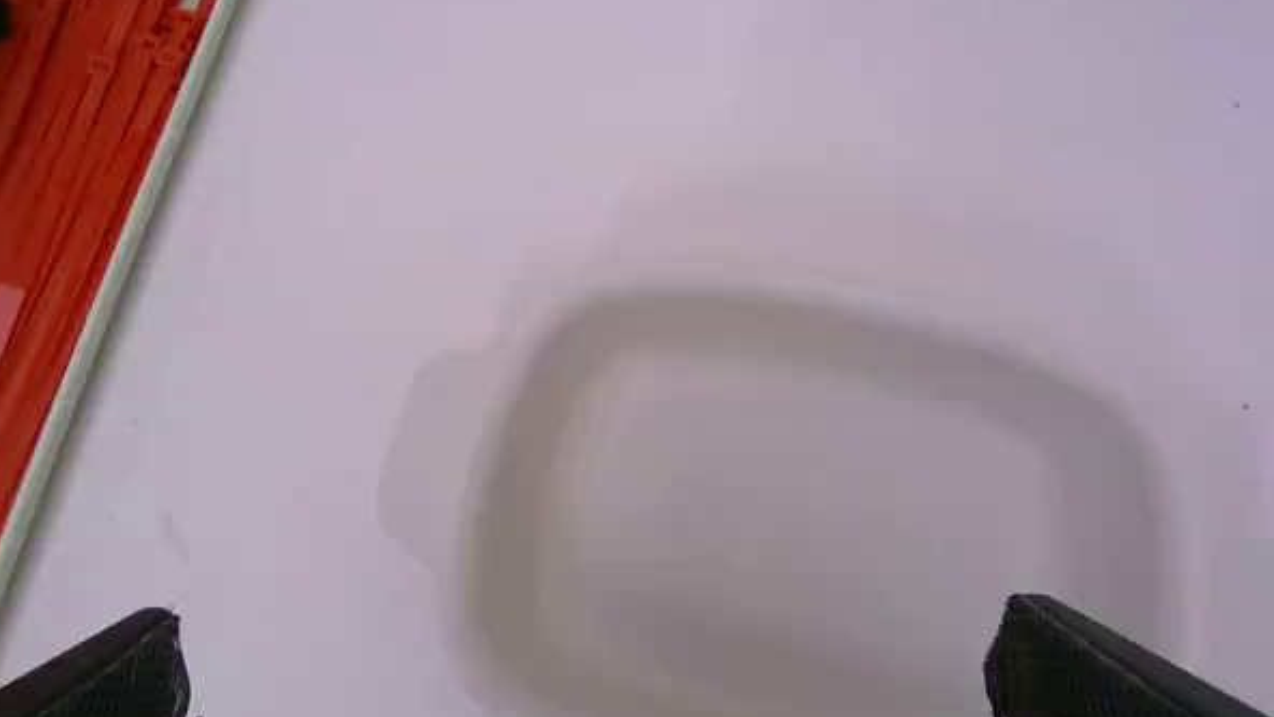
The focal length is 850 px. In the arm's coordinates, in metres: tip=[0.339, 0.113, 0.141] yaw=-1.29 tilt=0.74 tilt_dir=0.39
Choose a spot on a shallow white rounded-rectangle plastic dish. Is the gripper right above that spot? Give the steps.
Shallow white rounded-rectangle plastic dish: at (801, 308)
Going straight down, the gripper lands at: (651, 611)
Error right in the picture ~ 0.053 m
Error up in the picture ~ 0.096 m
Picture right, in the arm's axes = (cos(yaw), sin(yaw)) = (cos(-1.29), sin(-1.29)) = (0.277, -0.961)
Picture up, in the arm's axes = (-sin(yaw), cos(yaw)) = (0.961, 0.277)
Move = error right * picture right + error up * picture up = 0.053 * (0.277, -0.961) + 0.096 * (0.961, 0.277) = (0.107, -0.024) m
New position = tip + move = (0.339, 0.113) + (0.107, -0.024) = (0.446, 0.089) m
Distance to move = sqrt(0.107**2 + (-0.024)**2) = 0.110 m
Lined up (within 0.02 m)? 0.110 >= 0.02, so no
